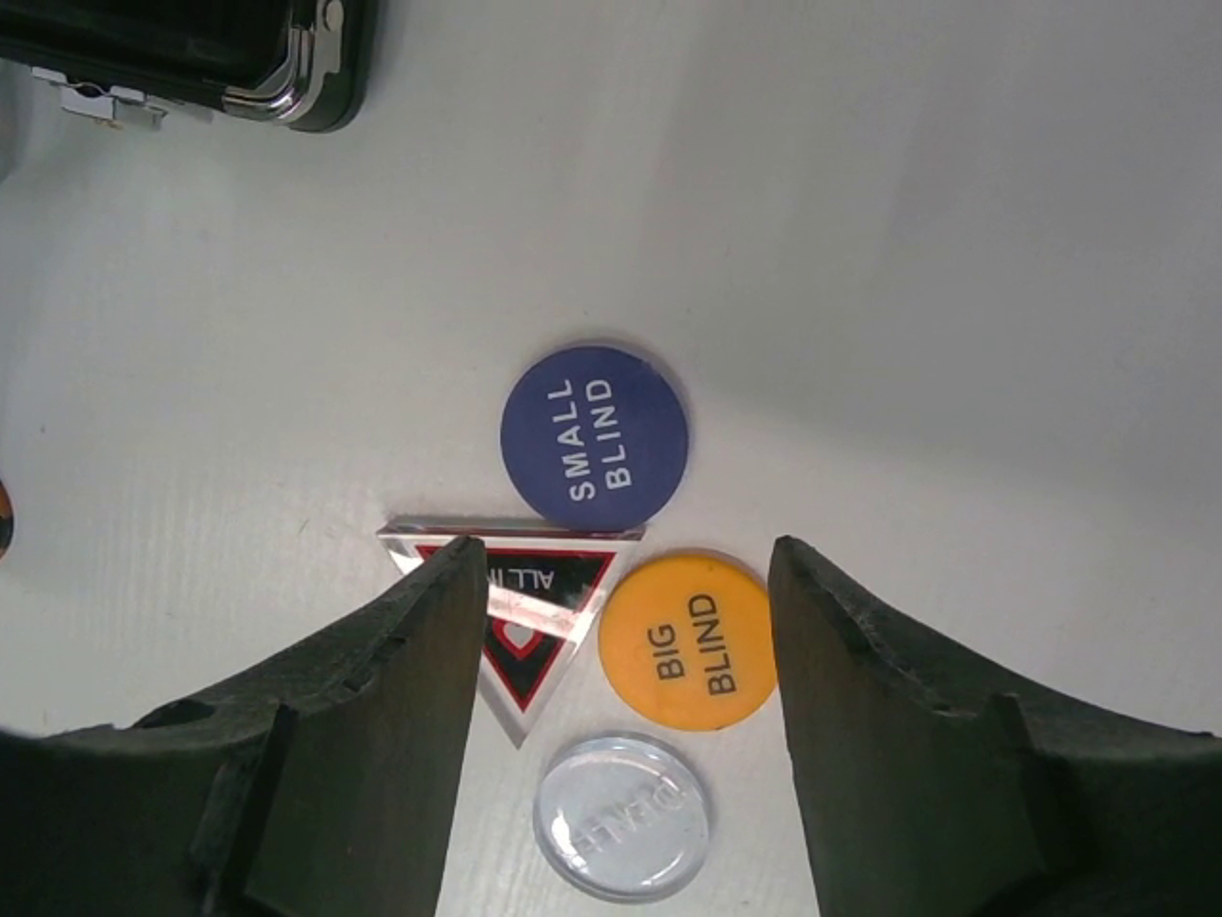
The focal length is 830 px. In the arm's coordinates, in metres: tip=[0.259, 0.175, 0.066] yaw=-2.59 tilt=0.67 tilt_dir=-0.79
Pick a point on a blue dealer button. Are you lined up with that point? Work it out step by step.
Blue dealer button: pixel (592, 421)
Spot straight below the gripper: (671, 472)
Gap right in the picture ~ -0.020 m
Gap up in the picture ~ 0.012 m
Picture right, in the arm's axes = (cos(yaw), sin(yaw)) = (cos(-2.59), sin(-2.59)) = (-0.852, -0.524)
Picture up, in the arm's axes = (-sin(yaw), cos(yaw)) = (0.524, -0.852)
Move = gap right * picture right + gap up * picture up = -0.020 * (-0.852, -0.524) + 0.012 * (0.524, -0.852) = (0.023, 0.000) m
Goal = tip + move = (0.259, 0.175) + (0.023, 0.000) = (0.282, 0.175) m
Distance to move = sqrt(0.023**2 + 0.000**2) = 0.023 m
Lined up (within 0.02 m)? 0.023 >= 0.02, so no
